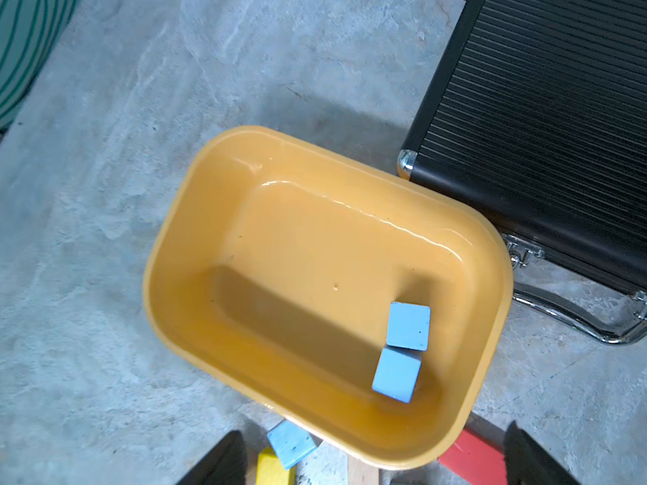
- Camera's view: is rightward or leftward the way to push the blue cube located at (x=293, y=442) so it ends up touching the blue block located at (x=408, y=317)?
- Rightward.
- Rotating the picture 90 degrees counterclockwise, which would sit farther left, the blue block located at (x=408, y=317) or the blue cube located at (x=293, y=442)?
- The blue block.
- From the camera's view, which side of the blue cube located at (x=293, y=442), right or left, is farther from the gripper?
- Left.
